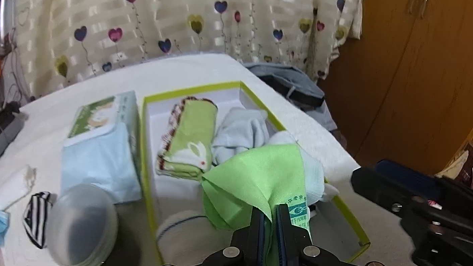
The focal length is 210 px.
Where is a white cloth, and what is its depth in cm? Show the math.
Pixel: (243, 129)
Endpoints: (212, 142), (266, 118)
Size in the image = √((266 - 212)² + (142 - 118)²) = 59 px
Actual size ≈ 5.8 cm
Depth = focal length · actual size / size in the image = 210 · 5.8 / 59 = 20.6 cm
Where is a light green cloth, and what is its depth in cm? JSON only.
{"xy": [186, 158], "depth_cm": 18.2}
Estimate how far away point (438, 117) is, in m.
0.584
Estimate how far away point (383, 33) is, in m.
0.664
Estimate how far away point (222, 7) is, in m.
0.532
